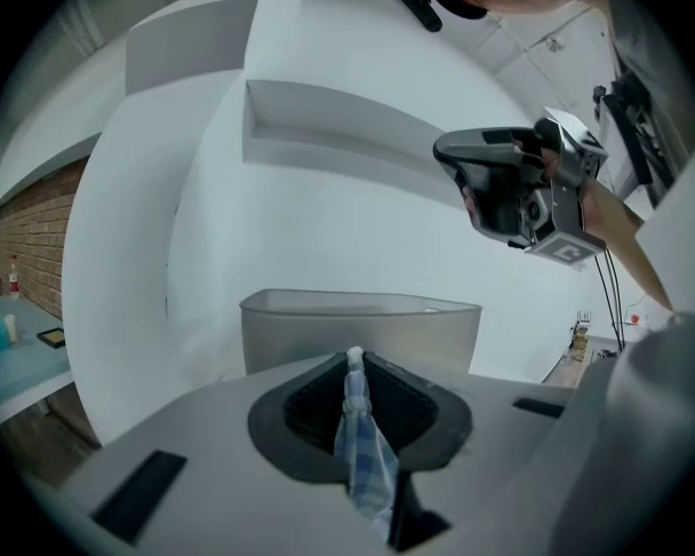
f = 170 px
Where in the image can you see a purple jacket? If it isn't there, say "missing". missing
What is the depth value of the white wall at (360, 187)? If it isn't there, say "missing". 46.2 cm
